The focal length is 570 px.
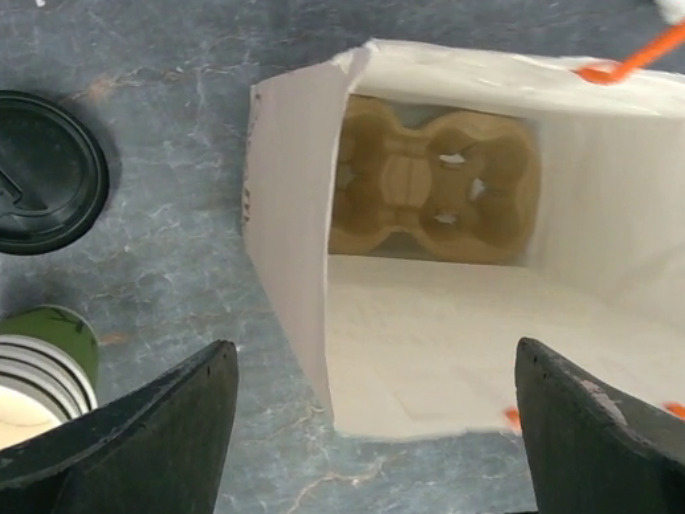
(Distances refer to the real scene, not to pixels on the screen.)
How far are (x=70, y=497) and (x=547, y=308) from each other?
301 mm

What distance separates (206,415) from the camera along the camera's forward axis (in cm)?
12.3

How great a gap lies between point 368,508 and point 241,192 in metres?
0.295

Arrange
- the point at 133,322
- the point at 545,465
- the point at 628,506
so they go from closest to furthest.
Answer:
the point at 628,506 < the point at 545,465 < the point at 133,322

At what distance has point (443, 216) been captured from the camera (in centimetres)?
44.0

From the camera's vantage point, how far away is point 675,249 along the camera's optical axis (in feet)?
0.952

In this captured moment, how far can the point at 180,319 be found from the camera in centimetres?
42.1

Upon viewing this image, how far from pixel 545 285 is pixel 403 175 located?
123 mm

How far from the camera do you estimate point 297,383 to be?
1.493ft

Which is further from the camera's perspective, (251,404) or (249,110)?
(251,404)

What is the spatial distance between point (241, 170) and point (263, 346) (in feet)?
0.437

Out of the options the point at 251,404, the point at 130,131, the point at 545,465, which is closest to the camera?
the point at 545,465

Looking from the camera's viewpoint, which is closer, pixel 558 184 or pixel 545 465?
pixel 545 465

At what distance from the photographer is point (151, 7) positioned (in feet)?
1.236

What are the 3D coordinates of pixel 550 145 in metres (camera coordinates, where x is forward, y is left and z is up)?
(0.414, -0.153, 0.082)

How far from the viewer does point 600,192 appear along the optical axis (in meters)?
0.355

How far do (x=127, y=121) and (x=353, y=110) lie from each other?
14.7cm

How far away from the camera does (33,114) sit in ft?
1.145

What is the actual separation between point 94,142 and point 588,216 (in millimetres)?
313

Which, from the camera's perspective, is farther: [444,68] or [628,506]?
[444,68]

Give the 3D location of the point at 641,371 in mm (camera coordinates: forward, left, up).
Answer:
(238, -131, -50)

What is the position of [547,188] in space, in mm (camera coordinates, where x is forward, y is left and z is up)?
(421, -154, 51)

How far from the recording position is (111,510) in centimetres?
8.0
